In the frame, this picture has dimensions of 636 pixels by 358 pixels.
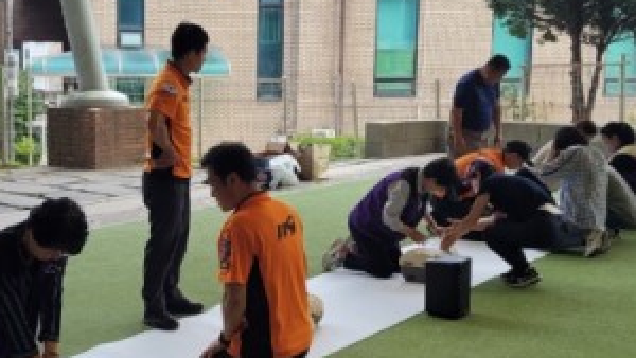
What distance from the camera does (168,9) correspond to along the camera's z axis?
71.8 ft

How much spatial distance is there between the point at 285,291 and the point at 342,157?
44.4 ft

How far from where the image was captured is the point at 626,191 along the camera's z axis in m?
7.93

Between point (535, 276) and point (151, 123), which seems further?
point (535, 276)

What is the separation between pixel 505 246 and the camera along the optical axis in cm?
609

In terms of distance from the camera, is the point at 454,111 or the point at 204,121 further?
the point at 204,121

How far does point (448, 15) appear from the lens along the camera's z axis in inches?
917

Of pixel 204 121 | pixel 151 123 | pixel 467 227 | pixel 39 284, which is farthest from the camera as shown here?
pixel 204 121

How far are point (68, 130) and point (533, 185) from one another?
706 cm

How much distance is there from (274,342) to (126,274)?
2812 millimetres

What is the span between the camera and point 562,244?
7.23 meters

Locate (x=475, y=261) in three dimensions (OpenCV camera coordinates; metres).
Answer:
(1.12, 0.60, 6.95)

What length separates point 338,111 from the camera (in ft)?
68.6

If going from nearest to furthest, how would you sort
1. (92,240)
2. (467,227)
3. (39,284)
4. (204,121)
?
(39,284) < (467,227) < (92,240) < (204,121)

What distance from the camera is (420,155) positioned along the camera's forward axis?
15711mm

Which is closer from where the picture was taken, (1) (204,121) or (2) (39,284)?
(2) (39,284)

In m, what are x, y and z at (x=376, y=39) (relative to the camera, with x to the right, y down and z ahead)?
(1.37, -3.38, 23.06)

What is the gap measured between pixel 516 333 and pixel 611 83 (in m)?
15.8

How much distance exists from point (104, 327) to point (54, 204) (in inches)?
79.2

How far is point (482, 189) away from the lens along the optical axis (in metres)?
6.18

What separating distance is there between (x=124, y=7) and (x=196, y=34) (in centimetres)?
1796

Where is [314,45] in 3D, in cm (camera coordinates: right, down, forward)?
(-10, -319, 2260)

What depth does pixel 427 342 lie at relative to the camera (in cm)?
479
